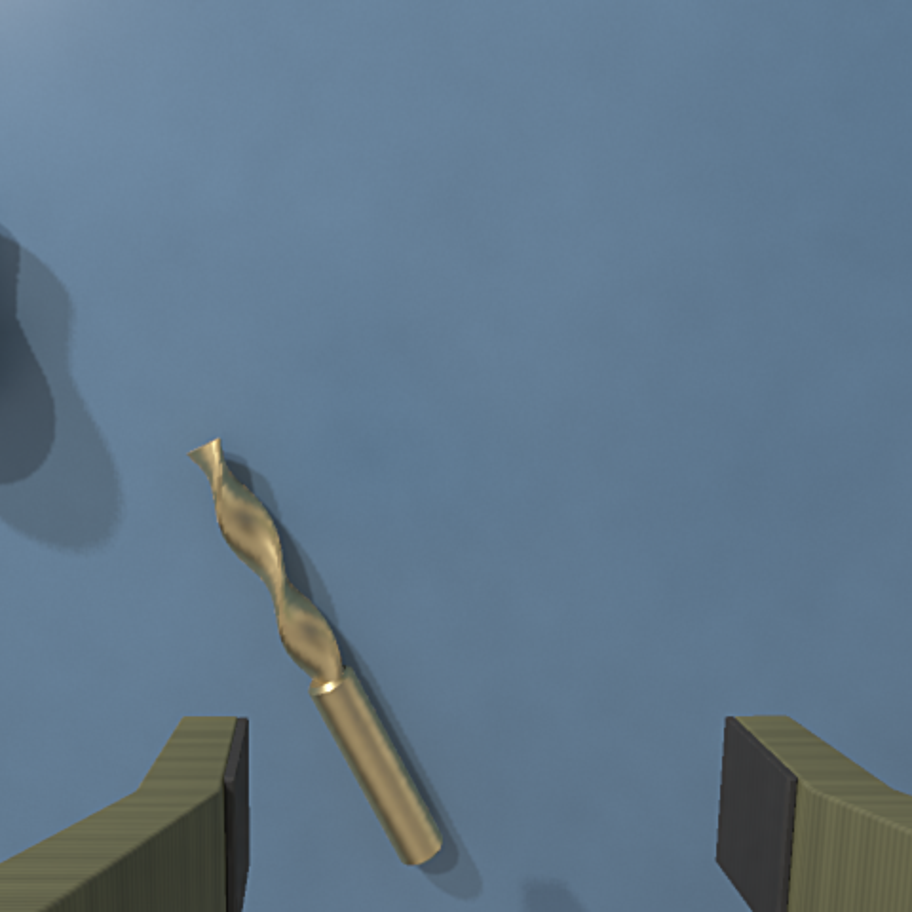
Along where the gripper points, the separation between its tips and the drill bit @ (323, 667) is 99 millimeters.
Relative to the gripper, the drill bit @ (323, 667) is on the left.
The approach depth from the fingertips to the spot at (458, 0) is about 108 millimeters.
